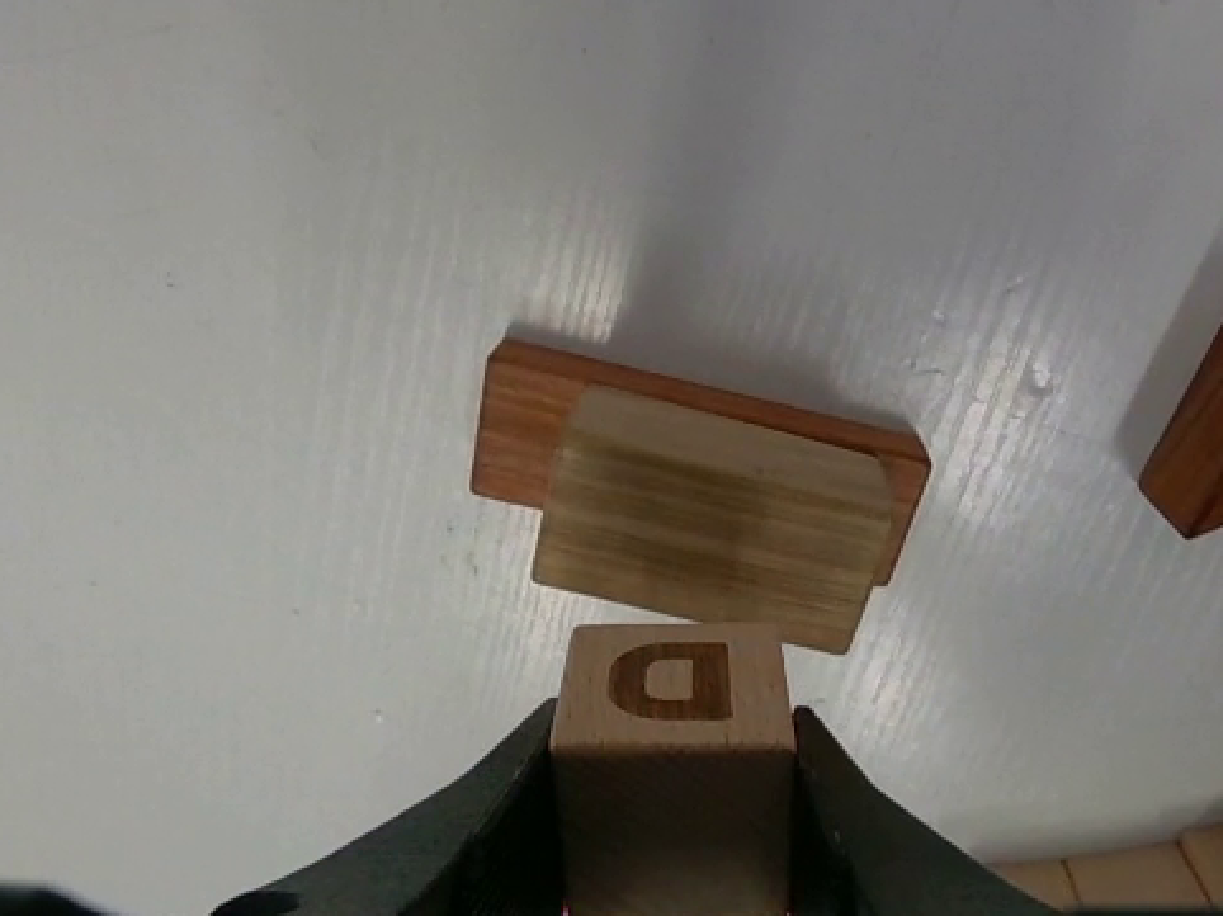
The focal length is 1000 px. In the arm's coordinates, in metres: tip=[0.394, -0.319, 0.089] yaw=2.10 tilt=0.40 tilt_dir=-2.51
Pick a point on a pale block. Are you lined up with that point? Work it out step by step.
Pale block: at (668, 742)
Spot straight below the gripper: (680, 720)
Error right in the image ≈ 0.001 m
Error up in the image ≈ 0.013 m, ignoring height (the point only appears below the landing spot because of the viewpoint)
Image right, in the arm's axes = (cos(yaw), sin(yaw)) = (cos(2.10), sin(2.10)) = (-0.505, 0.863)
Image up, in the arm's axes = (-sin(yaw), cos(yaw)) = (-0.863, -0.505)
Move = error right · image right + error up · image up = 0.001 · (-0.505, 0.863) + 0.013 · (-0.863, -0.505) = (-0.012, -0.006) m
New position = tip + move = (0.394, -0.319) + (-0.012, -0.006) = (0.382, -0.325) m
Distance to move = √((-0.012)² + (-0.006)²) = 0.013 m
Lined up (within 0.02 m)? 0.013 < 0.02, so yes
